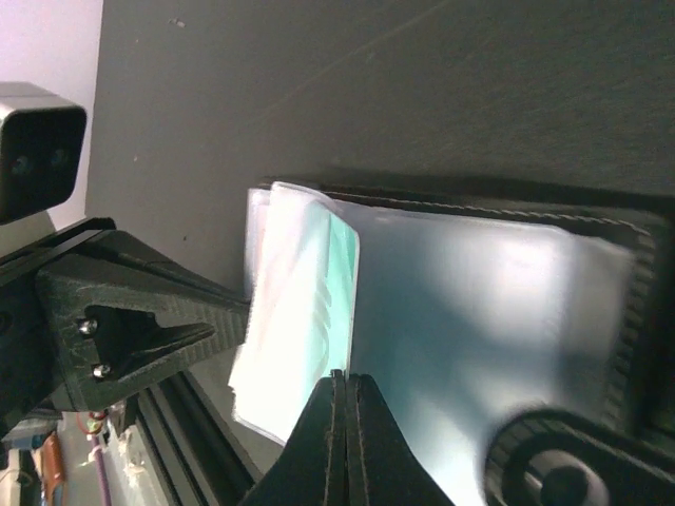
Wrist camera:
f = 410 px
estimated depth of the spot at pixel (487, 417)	7.2cm.
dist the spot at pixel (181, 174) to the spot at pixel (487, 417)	25.8cm.
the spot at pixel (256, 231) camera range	19.5cm.
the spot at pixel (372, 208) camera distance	13.7cm.
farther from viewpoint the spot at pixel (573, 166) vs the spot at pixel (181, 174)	The spot at pixel (181, 174).
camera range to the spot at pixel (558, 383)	9.1cm.
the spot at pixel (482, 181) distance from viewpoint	10.7cm.
